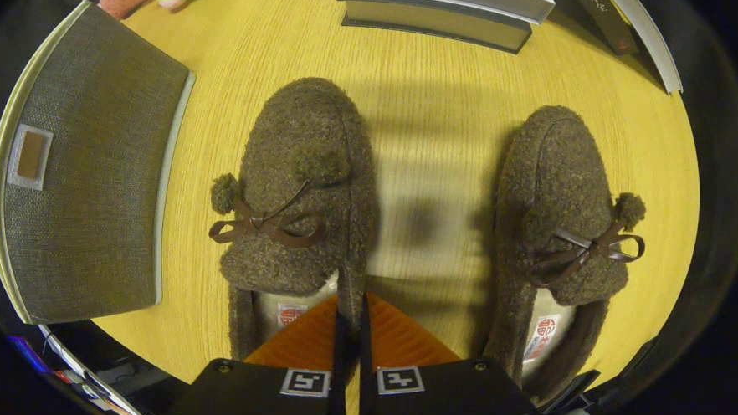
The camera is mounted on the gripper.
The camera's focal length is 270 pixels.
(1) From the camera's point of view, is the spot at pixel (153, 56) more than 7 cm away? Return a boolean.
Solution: True
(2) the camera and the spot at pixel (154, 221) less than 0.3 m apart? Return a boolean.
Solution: True
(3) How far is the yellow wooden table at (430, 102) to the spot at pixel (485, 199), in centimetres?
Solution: approx 9.4 cm
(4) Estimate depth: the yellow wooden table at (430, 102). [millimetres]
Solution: Around 194 mm.
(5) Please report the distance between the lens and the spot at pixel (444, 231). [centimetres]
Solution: 19.0 cm from the camera.
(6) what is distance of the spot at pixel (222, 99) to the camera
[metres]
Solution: About 0.206 m from the camera.
